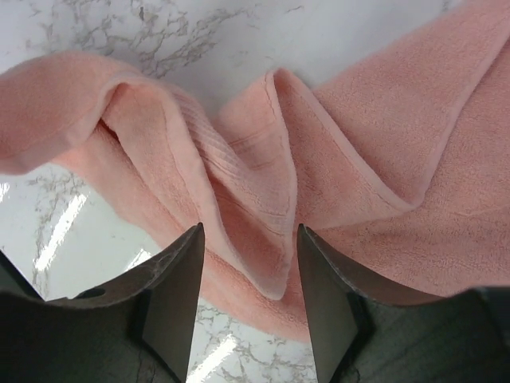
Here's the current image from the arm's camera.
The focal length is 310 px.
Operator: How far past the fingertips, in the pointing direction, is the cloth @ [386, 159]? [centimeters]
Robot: 7.2 centimeters.
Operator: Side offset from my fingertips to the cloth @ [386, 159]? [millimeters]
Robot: 93 millimeters to the right, more or less.
